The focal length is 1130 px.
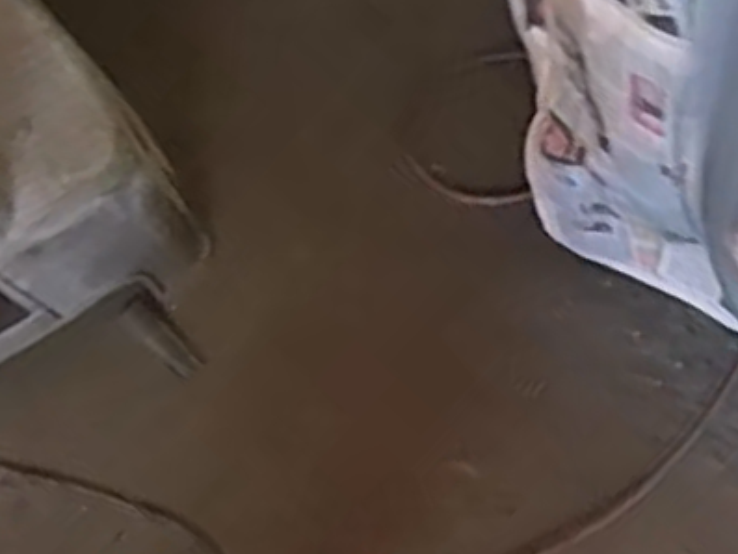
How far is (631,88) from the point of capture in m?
1.151

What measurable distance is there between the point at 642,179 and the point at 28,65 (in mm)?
788

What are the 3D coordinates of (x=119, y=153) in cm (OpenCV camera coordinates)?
(-30.9, -15.3, 142.7)

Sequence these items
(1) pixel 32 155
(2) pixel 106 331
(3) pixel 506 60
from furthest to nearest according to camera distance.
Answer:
(3) pixel 506 60 → (2) pixel 106 331 → (1) pixel 32 155

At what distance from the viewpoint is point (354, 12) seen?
1852 mm

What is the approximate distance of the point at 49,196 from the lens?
4.608 ft

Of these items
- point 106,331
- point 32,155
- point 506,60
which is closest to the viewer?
point 32,155

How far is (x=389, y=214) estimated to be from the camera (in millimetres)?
1752

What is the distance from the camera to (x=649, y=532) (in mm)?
1522

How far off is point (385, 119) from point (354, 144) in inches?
2.51

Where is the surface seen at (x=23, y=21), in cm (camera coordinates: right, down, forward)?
(-45.4, -33.6, 151.9)

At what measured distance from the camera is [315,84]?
181.4 cm

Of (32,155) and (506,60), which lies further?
(506,60)

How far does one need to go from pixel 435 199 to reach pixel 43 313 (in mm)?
609

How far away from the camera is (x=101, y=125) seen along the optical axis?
1433mm

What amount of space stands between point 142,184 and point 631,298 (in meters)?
0.731

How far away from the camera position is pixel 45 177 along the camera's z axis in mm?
1408

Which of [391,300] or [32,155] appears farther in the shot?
[391,300]

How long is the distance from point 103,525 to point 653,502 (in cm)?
76.0

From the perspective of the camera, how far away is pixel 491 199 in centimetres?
175.8

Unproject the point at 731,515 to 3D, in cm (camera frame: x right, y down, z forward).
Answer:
(49.9, 32.9, 152.5)

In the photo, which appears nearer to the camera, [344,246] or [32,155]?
[32,155]

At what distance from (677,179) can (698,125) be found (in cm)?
10.0
